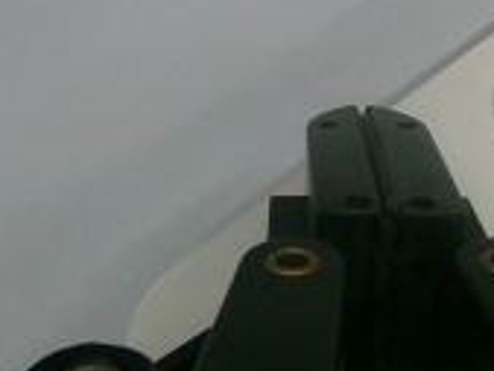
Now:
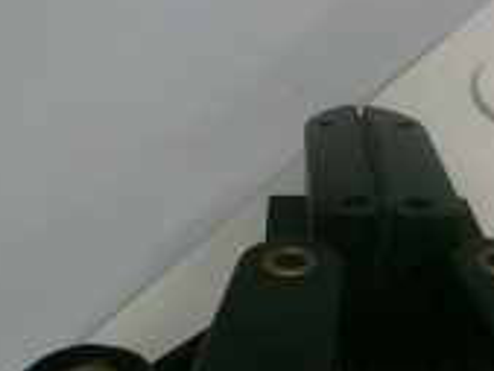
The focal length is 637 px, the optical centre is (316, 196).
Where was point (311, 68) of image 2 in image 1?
out of view
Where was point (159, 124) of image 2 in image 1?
out of view
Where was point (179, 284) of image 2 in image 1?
out of view
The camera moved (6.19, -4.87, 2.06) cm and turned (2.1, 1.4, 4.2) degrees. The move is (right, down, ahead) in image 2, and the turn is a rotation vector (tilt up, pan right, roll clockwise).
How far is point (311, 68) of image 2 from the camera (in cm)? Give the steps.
In image 1: out of view, so can't triangulate
Estimated depth ~ 15.8 cm
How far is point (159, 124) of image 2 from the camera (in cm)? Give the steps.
In image 1: out of view, so can't triangulate
Estimated depth ~ 15.3 cm
